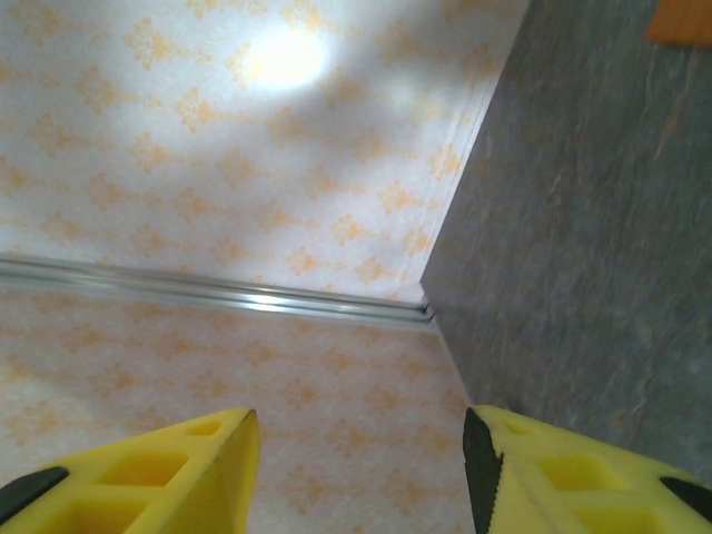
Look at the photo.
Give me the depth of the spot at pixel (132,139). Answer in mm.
Close to 602 millimeters.
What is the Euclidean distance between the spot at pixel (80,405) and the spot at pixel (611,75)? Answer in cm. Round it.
I get 68 centimeters.
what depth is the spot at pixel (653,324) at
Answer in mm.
Looks like 339 millimeters.
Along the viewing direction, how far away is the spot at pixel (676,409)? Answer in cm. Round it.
Around 31 centimeters.
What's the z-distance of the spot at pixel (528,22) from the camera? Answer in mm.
Close to 558 millimeters.
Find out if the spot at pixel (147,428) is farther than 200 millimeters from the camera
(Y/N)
Y.
